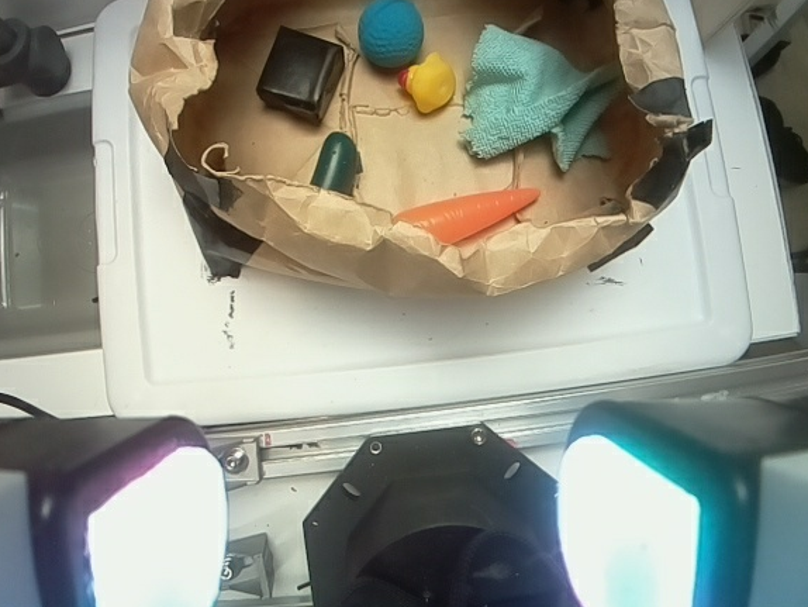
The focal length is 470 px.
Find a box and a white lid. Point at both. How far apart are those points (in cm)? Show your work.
Box: pixel (300, 72), depth: about 28.1 cm
White lid: pixel (413, 324), depth: about 29.5 cm
Offset across the image: about 17.0 cm
Depth offset = 29.5 - 28.1 = 1.4 cm
Total distance = sqrt(offset across the image^2 + depth offset^2) = sqrt(17.0^2 + 1.4^2) = 17.1 cm
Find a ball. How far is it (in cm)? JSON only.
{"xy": [392, 31], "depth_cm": 27.2}
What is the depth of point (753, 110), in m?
0.305
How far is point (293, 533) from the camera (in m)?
0.288
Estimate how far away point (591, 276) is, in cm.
29.5
